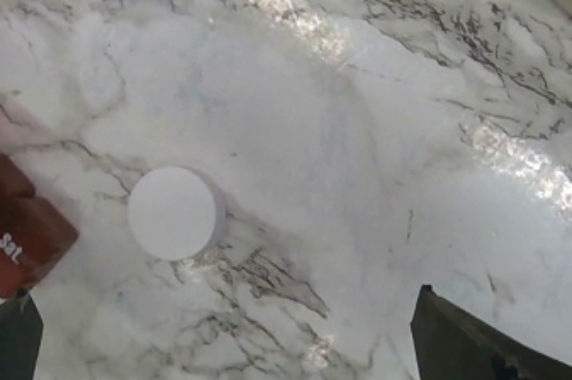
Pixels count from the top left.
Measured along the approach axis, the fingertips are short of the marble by fifteen centimetres.
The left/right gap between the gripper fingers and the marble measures two centimetres right.
